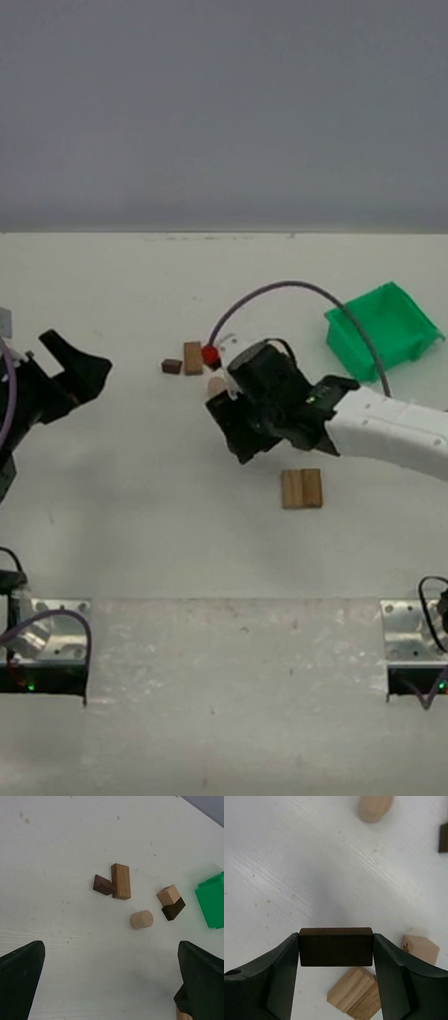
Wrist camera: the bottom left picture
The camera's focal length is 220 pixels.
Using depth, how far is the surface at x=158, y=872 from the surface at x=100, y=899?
Around 16.8 cm.

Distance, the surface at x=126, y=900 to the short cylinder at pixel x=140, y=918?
Roughly 4.7 cm.

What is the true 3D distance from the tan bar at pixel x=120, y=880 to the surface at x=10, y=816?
Just about 18.4 cm.

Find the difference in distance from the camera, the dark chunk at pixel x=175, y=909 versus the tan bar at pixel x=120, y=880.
I'd say 6.5 cm.

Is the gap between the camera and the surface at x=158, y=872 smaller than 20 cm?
No.

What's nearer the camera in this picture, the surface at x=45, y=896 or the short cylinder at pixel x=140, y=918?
the surface at x=45, y=896

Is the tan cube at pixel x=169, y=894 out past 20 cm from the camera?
Yes.

